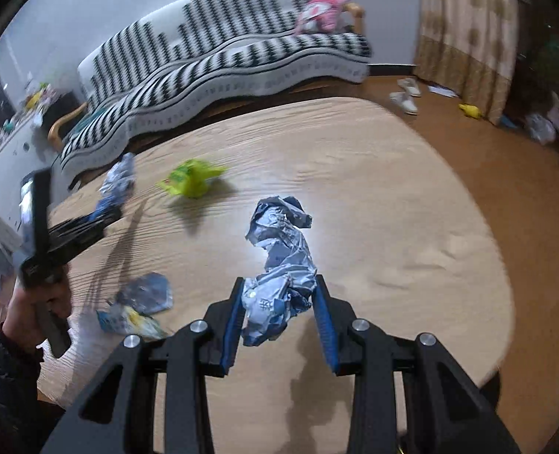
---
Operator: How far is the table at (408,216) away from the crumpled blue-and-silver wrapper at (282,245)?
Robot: My estimate is 0.17 m.
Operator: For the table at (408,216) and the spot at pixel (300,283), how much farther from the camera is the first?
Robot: It's 0.11 m deeper.
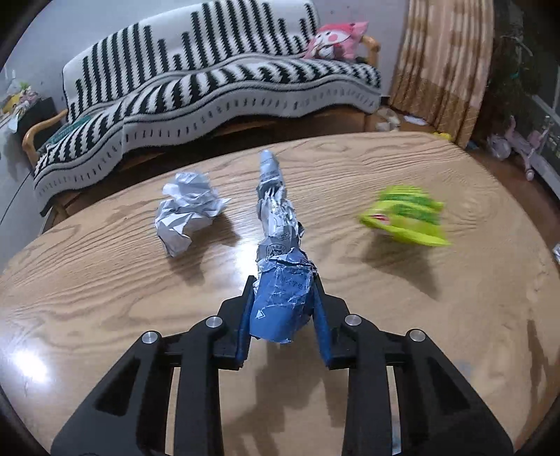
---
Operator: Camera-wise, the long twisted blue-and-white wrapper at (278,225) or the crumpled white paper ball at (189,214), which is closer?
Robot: The long twisted blue-and-white wrapper is nearer the lens.
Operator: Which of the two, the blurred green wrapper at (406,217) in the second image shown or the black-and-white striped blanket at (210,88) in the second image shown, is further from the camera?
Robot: I'd go with the black-and-white striped blanket.
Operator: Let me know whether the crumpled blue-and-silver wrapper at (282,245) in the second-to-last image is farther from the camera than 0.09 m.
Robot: Yes
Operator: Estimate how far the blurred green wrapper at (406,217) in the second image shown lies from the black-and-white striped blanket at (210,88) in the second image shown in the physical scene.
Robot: About 0.71 m.
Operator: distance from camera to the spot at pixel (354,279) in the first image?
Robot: Around 0.20 m.
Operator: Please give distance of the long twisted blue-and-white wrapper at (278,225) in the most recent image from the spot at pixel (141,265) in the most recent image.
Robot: Best guess: 0.15 m.
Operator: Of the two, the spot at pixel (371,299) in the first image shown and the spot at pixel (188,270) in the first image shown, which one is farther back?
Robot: The spot at pixel (188,270) in the first image shown.
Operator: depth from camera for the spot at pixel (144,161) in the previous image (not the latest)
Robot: Looks like 0.41 m.
